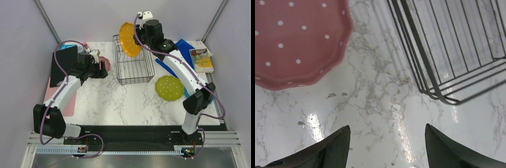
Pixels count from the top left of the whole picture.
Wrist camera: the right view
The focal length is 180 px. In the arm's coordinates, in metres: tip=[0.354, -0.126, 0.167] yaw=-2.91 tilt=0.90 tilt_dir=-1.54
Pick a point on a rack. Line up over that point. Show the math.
Rack: pixel (454, 48)
Going straight down, the gripper lands at: (365, 118)
Offset right in the image ~ 0.169 m
Offset up in the image ~ 0.129 m
Image right, in the arm's axes = (cos(yaw), sin(yaw)) = (cos(-2.91), sin(-2.91)) = (-0.973, -0.230)
Image up, in the arm's axes = (-sin(yaw), cos(yaw)) = (0.230, -0.973)
Move = offset right * image right + offset up * image up = 0.169 * (-0.973, -0.230) + 0.129 * (0.230, -0.973) = (-0.135, -0.164) m
New position = tip + move = (0.354, -0.126) + (-0.135, -0.164) = (0.219, -0.290) m
Length of the move = sqrt((-0.135)**2 + (-0.164)**2) = 0.212 m
Lined up already (within 0.02 m)? 0.212 >= 0.02, so no
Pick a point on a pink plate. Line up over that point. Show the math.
Pink plate: pixel (286, 39)
Going straight down, the gripper lands at: (365, 118)
Offset right in the image ~ -0.114 m
Offset up in the image ~ 0.116 m
Image right, in the arm's axes = (cos(yaw), sin(yaw)) = (cos(-2.91), sin(-2.91)) = (-0.973, -0.230)
Image up, in the arm's axes = (-sin(yaw), cos(yaw)) = (0.230, -0.973)
Move = offset right * image right + offset up * image up = -0.114 * (-0.973, -0.230) + 0.116 * (0.230, -0.973) = (0.138, -0.087) m
New position = tip + move = (0.354, -0.126) + (0.138, -0.087) = (0.492, -0.213) m
Length of the move = sqrt(0.138**2 + (-0.087)**2) = 0.163 m
Lined up already (within 0.02 m)? 0.163 >= 0.02, so no
